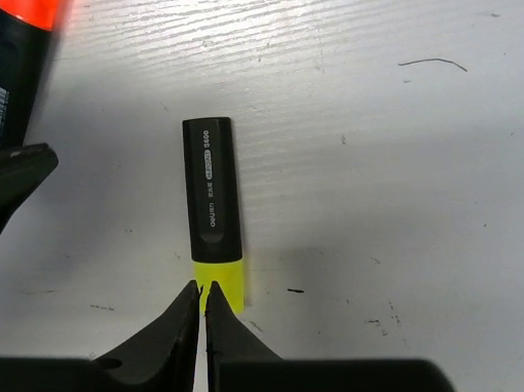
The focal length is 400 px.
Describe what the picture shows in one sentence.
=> A black and yellow highlighter lies on a scuffed white surface above black gripper fingers, with part of a black and orange object in the top left corner.
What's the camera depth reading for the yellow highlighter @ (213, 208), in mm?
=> 204
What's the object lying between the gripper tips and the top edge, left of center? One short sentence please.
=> It's a highlighter with a black body.
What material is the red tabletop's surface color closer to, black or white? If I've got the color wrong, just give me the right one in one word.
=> White
